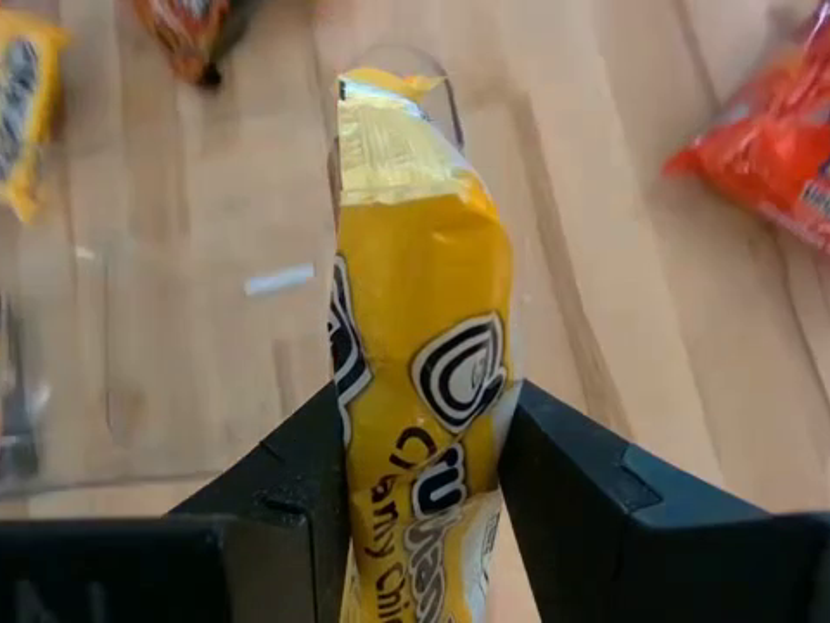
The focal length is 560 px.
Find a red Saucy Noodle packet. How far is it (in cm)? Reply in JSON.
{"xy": [817, 149], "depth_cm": 25.6}
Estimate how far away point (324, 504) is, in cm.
6.9
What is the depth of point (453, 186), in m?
0.07
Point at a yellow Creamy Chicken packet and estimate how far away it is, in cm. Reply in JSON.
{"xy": [421, 288], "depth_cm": 7.1}
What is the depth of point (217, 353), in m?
0.34
